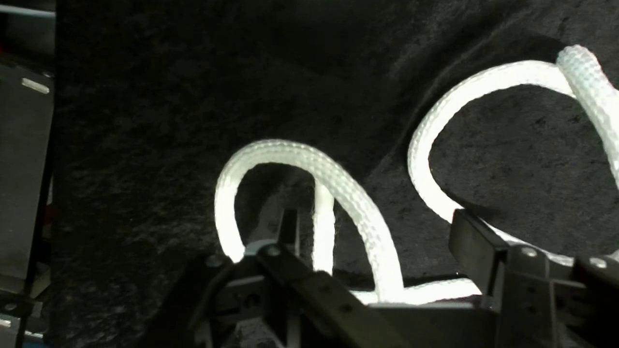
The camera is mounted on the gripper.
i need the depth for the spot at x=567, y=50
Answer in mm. 192 millimeters
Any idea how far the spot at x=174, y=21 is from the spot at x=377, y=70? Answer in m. 0.126 meters
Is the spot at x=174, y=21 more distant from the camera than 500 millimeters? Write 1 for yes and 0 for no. 0
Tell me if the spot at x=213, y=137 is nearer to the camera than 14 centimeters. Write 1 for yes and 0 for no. 0
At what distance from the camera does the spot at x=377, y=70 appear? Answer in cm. 22.4 centimeters
